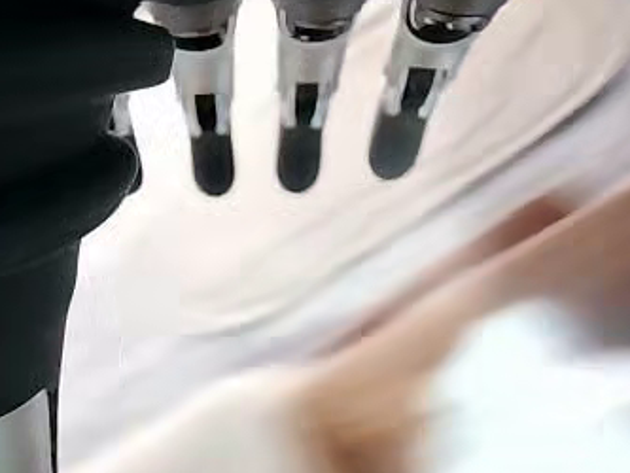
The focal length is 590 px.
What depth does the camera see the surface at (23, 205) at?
5.7 cm.
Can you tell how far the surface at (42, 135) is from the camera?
5.9 cm.
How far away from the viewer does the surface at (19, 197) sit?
5.7 cm.
